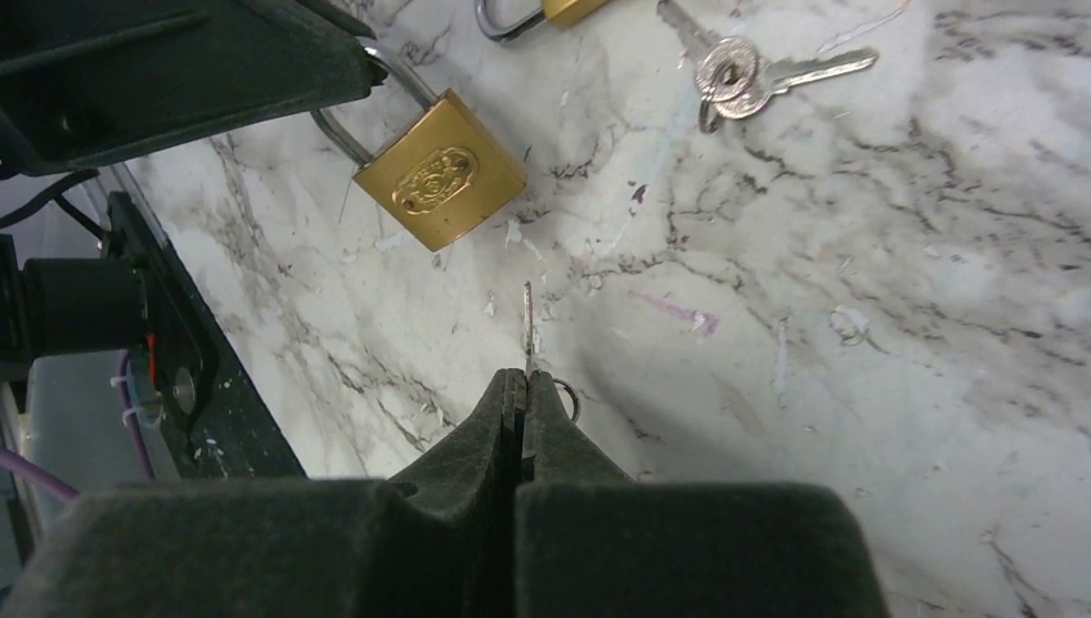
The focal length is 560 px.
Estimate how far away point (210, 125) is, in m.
0.135
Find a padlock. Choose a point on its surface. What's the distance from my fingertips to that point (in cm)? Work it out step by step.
Where the fingertips would meet: at (528, 383), depth ~ 14.9 cm
Padlock: at (441, 177), depth ~ 14.6 cm
Ahead = object depth - fingertip depth = 14.6 - 14.9 = -0.3 cm
Right of the fingertips ~ -2.3 cm
Down from the fingertips ~ -5.4 cm
Total distance = sqrt(ahead**2 + right**2 + down**2) = sqrt((-0.3)**2 + (-2.3)**2 + (-5.4)**2) = 5.9 cm
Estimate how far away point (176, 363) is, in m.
0.359
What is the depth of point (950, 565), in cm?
11.4
